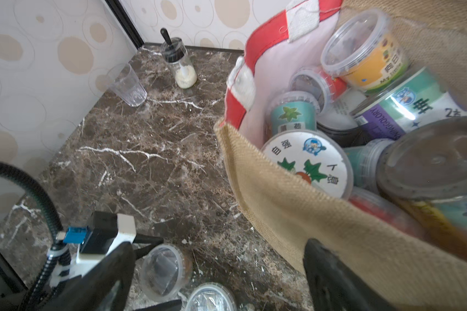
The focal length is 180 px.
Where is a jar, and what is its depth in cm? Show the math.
Location: (180, 66)
Endpoints: (168, 68), (189, 58)
Span in the image = √((189 - 168)² + (68 - 58)²) = 23 px
Real span ≈ 6.0 cm
Distance from the camera = focal length · real span / span in the image = 180 · 6.0 / 23 = 47.0 cm
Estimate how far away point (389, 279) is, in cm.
11.7
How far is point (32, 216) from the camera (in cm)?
46.7
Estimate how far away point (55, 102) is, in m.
0.58
